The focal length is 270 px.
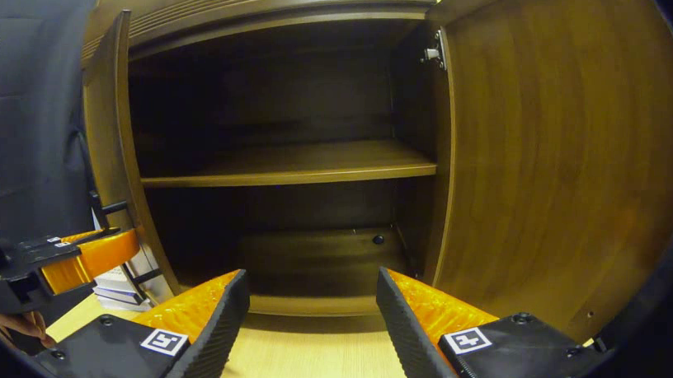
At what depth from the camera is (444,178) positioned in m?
0.316

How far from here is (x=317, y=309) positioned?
459mm

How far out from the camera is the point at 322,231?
30.91 inches

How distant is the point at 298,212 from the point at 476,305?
60.3 centimetres

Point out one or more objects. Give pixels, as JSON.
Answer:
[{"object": "shelf", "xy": [286, 165]}]

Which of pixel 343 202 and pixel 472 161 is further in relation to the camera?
pixel 343 202

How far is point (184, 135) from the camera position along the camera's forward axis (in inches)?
24.91

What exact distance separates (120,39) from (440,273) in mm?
525

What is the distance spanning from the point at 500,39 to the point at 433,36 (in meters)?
0.127

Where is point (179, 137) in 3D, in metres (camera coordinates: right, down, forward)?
(-0.425, -0.150, 0.613)

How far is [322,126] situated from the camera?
0.690 metres

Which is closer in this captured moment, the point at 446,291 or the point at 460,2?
the point at 460,2

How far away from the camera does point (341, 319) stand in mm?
535

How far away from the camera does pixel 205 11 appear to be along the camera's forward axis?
0.784 ft

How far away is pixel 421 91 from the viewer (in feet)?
1.201

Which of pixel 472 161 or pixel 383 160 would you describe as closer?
pixel 472 161

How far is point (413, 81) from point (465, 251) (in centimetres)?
30.9

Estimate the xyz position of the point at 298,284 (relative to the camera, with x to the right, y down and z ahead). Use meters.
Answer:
(-0.077, 0.234, 0.529)
